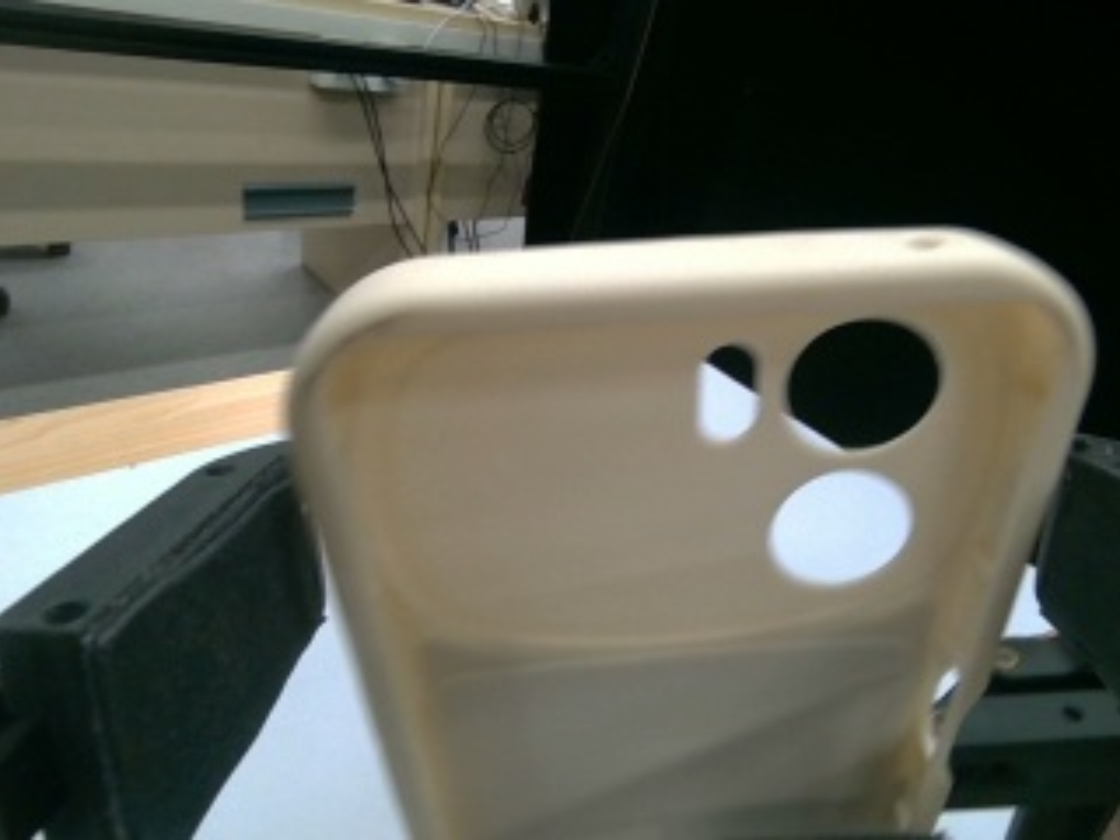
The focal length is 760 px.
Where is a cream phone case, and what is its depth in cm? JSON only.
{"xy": [645, 579], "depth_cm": 8.3}
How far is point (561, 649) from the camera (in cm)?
8.7
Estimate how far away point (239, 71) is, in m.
1.265
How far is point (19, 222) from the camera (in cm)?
118.7
